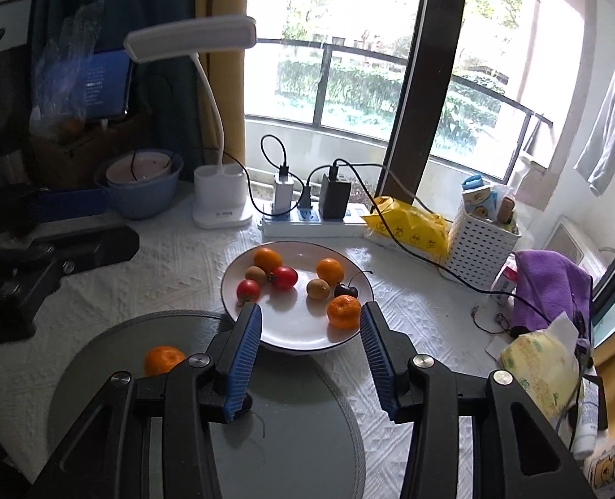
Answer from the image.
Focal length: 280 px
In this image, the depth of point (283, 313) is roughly 12 inches.
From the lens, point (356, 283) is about 14 inches away.
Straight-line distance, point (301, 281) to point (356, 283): 3 inches.
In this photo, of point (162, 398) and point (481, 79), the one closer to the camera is point (162, 398).
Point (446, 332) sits 12 inches from the camera.
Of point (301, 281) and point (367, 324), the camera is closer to point (367, 324).
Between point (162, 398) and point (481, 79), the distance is 87 inches.
